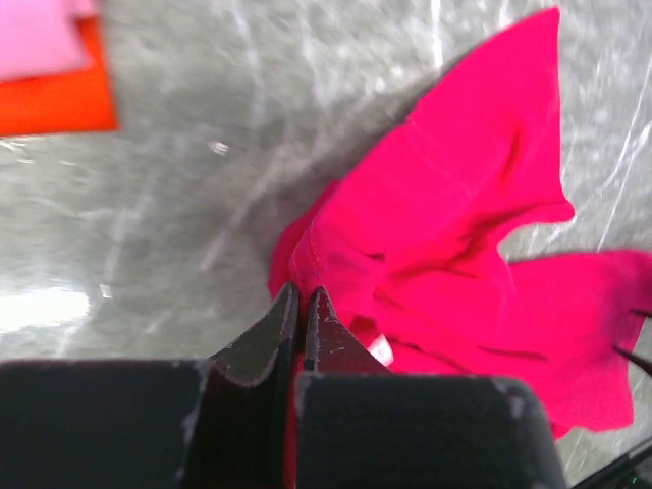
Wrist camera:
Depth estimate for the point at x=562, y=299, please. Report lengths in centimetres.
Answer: 36.2 cm
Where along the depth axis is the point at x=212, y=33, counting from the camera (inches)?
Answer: 7.6 in
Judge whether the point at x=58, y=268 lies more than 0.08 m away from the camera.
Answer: Yes
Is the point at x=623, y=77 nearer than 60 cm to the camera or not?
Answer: Yes
